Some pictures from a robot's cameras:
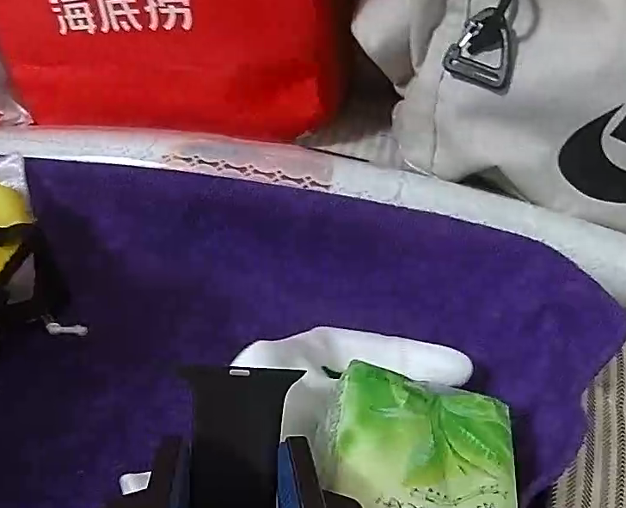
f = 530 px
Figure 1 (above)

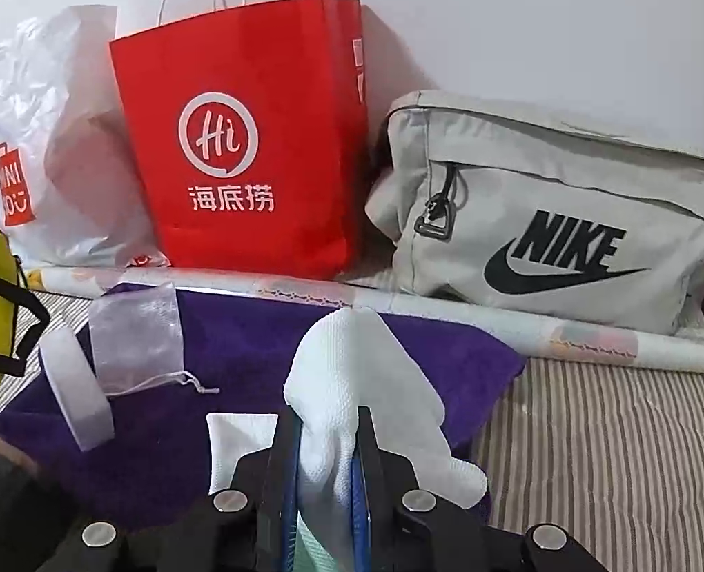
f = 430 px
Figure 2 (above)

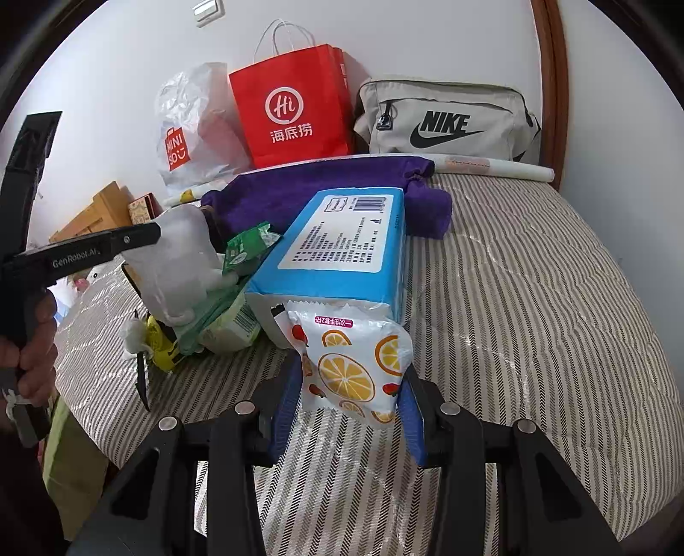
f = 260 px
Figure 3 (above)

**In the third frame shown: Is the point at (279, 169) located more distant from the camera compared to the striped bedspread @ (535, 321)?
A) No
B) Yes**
B) Yes

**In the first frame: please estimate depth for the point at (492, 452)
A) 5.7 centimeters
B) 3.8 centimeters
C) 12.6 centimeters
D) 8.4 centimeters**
C) 12.6 centimeters

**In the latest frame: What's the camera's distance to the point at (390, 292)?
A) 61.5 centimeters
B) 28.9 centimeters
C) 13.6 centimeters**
C) 13.6 centimeters

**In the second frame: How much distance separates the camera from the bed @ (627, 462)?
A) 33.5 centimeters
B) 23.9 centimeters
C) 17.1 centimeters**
B) 23.9 centimeters

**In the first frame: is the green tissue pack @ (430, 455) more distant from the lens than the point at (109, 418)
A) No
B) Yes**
A) No

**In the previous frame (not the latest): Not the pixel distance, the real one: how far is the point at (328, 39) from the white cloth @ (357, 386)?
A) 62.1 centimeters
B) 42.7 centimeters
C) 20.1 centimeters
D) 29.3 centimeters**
D) 29.3 centimeters

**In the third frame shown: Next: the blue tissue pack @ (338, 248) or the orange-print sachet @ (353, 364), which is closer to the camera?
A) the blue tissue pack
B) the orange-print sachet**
B) the orange-print sachet

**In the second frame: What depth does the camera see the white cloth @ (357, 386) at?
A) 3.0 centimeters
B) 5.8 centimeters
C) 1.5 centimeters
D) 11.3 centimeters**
D) 11.3 centimeters

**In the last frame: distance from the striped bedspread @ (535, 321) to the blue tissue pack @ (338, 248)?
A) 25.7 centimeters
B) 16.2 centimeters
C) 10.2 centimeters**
B) 16.2 centimeters

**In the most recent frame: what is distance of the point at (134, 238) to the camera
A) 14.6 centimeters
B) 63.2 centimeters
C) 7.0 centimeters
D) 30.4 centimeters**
A) 14.6 centimeters

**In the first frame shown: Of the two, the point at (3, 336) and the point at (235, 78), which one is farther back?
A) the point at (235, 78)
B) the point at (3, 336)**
A) the point at (235, 78)

